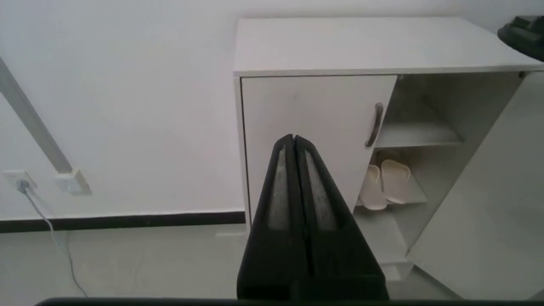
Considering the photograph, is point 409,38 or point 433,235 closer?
point 409,38

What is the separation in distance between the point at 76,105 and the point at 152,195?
432 millimetres

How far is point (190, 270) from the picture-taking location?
3.647 feet

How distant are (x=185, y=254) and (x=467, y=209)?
1015 mm

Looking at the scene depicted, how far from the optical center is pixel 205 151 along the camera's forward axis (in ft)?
3.219

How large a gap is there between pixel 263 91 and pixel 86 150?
2.581 feet

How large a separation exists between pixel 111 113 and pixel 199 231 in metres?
0.617

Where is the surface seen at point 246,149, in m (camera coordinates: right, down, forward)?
(-0.049, -0.014, 0.559)

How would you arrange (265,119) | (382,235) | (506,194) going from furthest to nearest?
(382,235) > (506,194) > (265,119)

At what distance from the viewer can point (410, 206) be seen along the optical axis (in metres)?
0.990

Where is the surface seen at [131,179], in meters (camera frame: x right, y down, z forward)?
(-0.529, 0.089, 1.052)

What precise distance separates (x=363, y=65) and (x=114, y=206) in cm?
111.4

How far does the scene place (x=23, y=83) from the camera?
2.575 ft

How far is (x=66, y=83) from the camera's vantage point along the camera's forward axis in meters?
0.790

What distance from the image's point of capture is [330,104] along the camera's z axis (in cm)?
51.5

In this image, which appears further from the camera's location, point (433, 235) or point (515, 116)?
point (433, 235)

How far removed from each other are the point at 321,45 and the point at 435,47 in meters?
0.231

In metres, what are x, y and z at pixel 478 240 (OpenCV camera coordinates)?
(0.580, 0.237, 0.768)

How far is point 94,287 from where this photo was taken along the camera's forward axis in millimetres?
1065

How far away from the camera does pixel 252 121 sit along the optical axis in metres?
0.521

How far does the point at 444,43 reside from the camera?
1.866 ft

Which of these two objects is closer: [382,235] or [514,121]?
[514,121]

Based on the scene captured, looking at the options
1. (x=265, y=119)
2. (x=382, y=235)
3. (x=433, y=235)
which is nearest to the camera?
(x=265, y=119)
